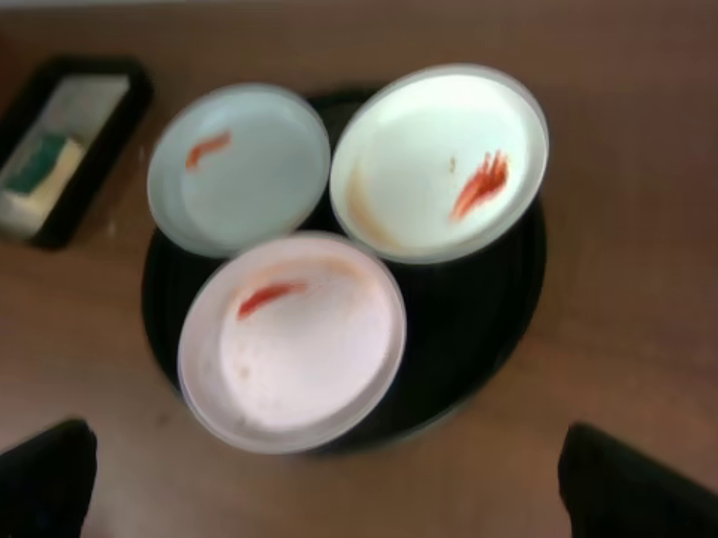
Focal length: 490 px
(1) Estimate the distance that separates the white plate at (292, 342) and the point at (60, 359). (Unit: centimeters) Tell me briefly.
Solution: Around 25.1 centimeters, point to point.
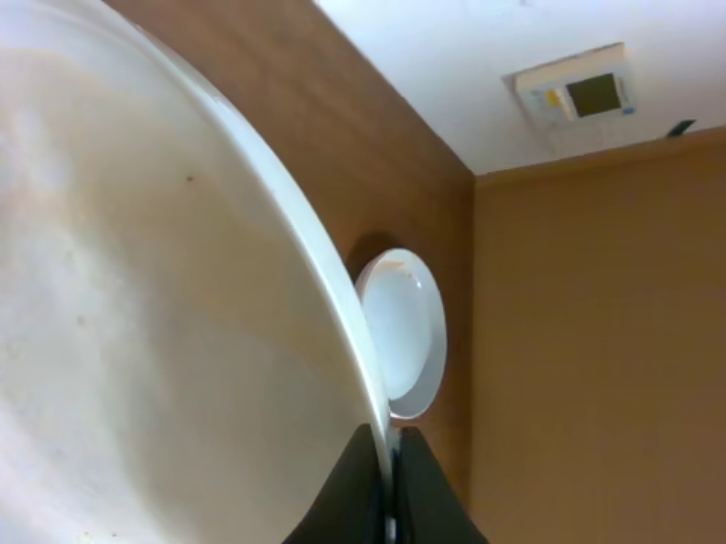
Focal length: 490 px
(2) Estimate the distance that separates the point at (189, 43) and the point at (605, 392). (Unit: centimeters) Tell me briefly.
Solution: Around 63.5 centimeters, point to point.
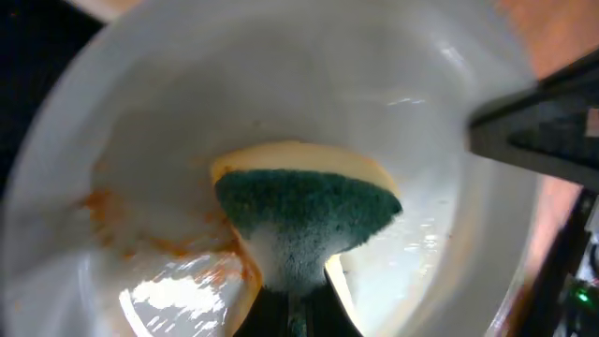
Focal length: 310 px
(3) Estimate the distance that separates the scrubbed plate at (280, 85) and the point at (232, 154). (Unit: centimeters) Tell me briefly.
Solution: Around 2.8 centimeters, point to point.
